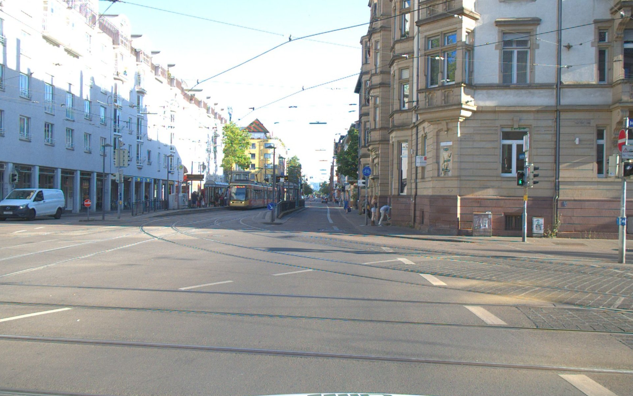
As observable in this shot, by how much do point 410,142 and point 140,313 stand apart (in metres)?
25.0

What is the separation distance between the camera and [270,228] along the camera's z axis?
2506cm

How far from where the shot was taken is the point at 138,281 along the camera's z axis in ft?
30.7

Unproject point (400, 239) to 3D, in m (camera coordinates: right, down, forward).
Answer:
(3.24, 1.54, 20.60)

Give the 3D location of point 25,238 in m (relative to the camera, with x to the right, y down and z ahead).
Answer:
(-9.50, 1.27, 17.54)

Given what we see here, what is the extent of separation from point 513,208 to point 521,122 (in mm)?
3640

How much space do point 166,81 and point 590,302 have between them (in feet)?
223

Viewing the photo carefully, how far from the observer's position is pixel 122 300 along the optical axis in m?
7.72

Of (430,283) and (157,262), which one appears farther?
(157,262)

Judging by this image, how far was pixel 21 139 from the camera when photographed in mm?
36254

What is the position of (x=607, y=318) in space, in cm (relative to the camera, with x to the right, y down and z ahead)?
(386, 152, 706)

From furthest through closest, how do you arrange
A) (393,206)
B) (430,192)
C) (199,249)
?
(393,206)
(430,192)
(199,249)

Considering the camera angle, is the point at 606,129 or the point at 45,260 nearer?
the point at 45,260

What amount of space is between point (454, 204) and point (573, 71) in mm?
7489

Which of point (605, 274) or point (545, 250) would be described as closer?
point (605, 274)

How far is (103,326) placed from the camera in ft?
20.5

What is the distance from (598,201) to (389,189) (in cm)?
1250

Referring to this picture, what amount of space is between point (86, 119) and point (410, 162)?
30313 millimetres

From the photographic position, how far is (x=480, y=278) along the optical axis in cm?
1070

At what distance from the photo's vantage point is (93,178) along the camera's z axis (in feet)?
158

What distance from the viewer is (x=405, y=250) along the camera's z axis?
52.1ft

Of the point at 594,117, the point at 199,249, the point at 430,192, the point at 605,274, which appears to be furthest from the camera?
the point at 430,192

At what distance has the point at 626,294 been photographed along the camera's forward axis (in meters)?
9.07
